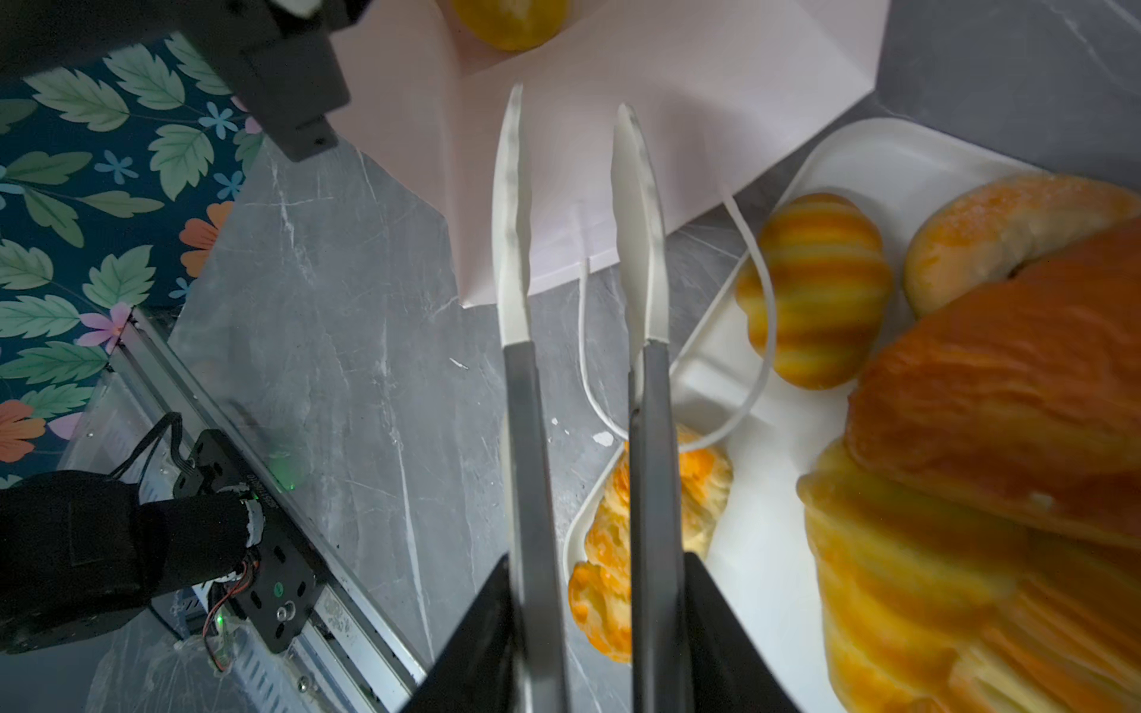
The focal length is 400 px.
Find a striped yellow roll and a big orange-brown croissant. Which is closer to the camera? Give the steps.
Striped yellow roll: pixel (815, 290), depth ≈ 17.7 cm
Big orange-brown croissant: pixel (1000, 401), depth ≈ 13.1 cm
Comparison: 13.1 < 17.7
Closer: big orange-brown croissant
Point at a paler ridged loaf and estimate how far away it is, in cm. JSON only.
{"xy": [895, 587], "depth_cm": 15.6}
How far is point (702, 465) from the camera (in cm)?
19.1
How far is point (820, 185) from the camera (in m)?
0.228
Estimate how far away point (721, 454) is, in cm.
19.0
